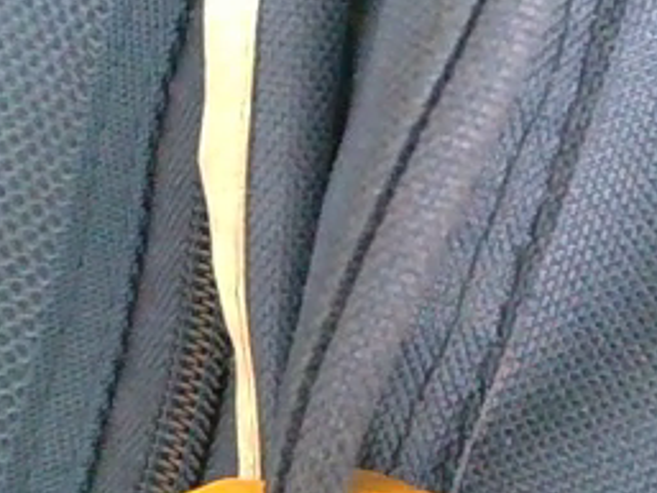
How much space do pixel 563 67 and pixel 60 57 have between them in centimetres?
5.5

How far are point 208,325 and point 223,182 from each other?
18 mm

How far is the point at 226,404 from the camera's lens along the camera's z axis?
0.338 feet

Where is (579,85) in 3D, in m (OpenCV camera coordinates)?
(0.026, -0.017, 0.103)

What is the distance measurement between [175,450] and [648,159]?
0.06 meters

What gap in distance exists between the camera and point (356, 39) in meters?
0.09

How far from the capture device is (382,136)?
0.254 feet

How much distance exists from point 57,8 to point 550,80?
0.06 metres

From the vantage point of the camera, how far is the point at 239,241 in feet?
0.30

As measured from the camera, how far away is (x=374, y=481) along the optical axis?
88 mm

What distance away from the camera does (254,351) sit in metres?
0.09

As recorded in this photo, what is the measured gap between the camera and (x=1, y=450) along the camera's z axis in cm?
11.3

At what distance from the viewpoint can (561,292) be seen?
10.3cm

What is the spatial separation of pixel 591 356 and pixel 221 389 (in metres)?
0.04

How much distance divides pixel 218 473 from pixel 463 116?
1.90 inches

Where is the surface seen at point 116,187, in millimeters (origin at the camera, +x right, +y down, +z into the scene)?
(-23, -6, 106)

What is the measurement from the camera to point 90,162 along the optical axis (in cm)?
10.9

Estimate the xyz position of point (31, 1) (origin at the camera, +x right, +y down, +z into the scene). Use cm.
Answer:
(-3.3, -2.8, 10.9)
